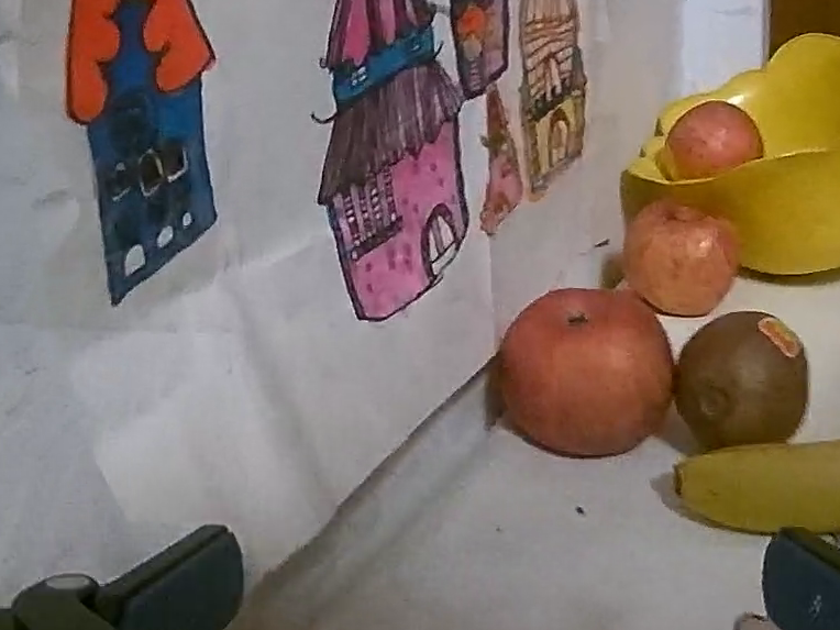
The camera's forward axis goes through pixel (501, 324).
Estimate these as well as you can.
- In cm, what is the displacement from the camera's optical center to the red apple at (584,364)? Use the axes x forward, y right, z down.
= 29.4, 3.0, 1.0
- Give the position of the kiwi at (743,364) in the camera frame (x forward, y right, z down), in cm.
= 28.9, 8.8, 1.1
